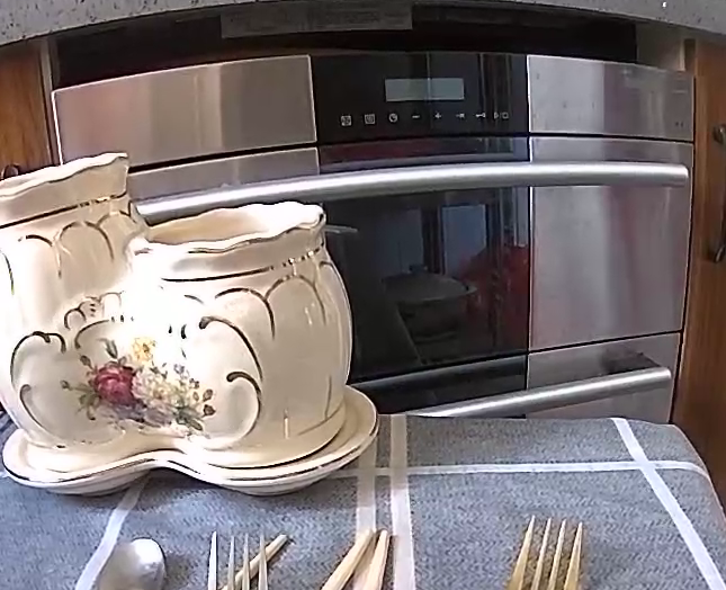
Question: Depth of the cream ceramic two-pot utensil holder seen at column 155, row 333 from the viewer?
Answer: 26.6 cm.

Question: distance camera pixel column 420, row 99
Answer: 57.2 cm.

Question: Depth estimate for the silver spoon seen at column 127, row 581, please.
Answer: 24.4 cm.

Question: What's the depth to pixel column 391, row 76?
Answer: 56.0 cm.

Question: What's the z-distance of the steel oven seen at column 465, row 243 from the camera?
Answer: 61.7 cm.

Question: checking depth order, pixel column 609, row 206 or pixel column 230, row 526 nearer the camera?
Answer: Pixel column 230, row 526.

Question: what depth is pixel column 132, row 309 at
Answer: 27.1 cm.

Question: Please compute the straight-line distance between the silver spoon seen at column 127, row 581 and pixel column 230, row 526.
Answer: 5.2 cm.

